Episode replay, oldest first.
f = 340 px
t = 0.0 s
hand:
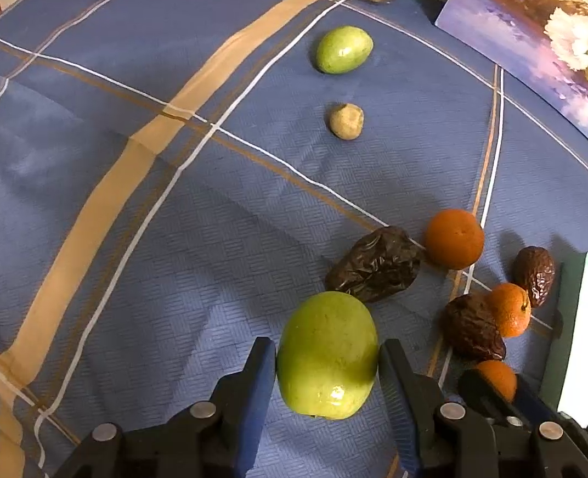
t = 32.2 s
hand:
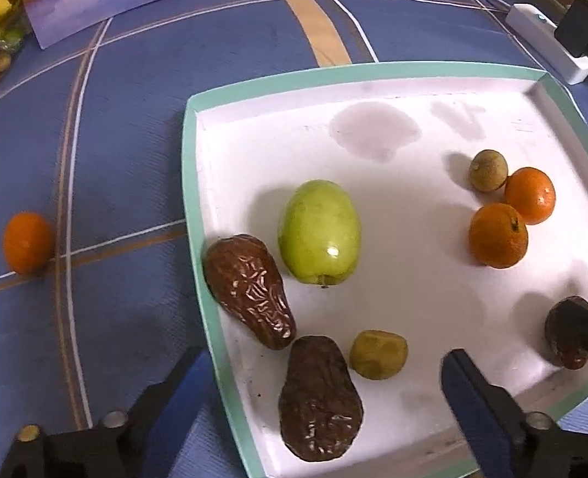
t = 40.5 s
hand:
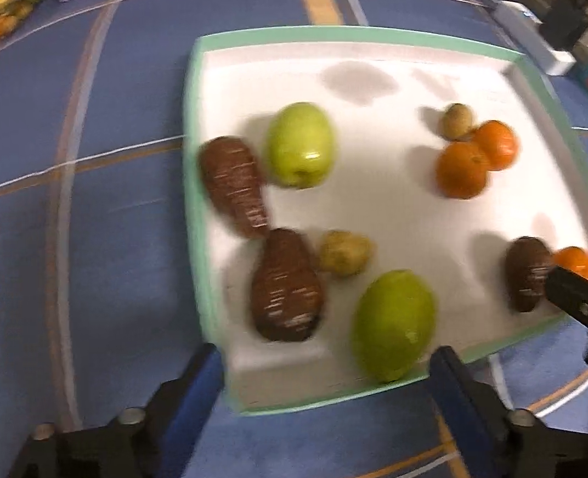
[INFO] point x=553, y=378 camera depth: 152 mm
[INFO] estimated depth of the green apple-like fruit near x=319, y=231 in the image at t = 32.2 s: 138 mm
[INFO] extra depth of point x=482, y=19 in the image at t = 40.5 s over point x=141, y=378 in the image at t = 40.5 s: 152 mm
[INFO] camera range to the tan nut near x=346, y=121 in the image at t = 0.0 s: 211 mm
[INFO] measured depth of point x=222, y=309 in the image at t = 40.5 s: 158 mm
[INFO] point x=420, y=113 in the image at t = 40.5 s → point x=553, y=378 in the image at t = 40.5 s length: 203 mm
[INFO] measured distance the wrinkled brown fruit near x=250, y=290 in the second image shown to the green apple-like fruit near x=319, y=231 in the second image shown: 37 mm
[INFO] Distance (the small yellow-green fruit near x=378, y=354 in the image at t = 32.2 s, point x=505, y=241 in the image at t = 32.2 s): 87 mm
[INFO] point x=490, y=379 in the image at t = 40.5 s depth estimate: 152 mm
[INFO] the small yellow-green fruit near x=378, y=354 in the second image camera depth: 133 mm
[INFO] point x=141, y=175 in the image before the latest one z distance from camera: 193 mm
